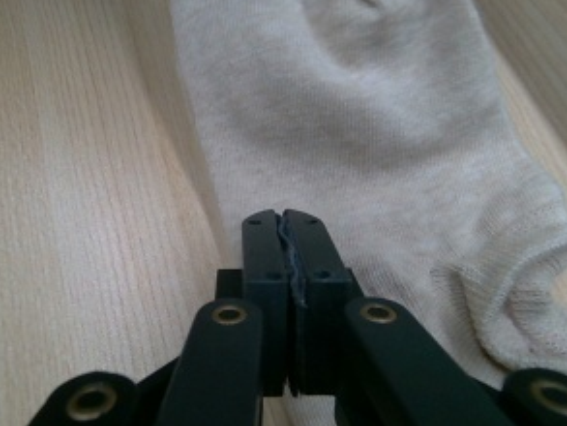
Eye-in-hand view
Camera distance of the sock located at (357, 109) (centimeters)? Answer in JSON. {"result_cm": 12.5}
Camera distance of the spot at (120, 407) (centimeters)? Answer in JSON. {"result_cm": 4.8}
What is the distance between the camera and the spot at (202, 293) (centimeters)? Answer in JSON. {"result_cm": 11.2}
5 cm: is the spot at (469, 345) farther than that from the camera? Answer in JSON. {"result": true}
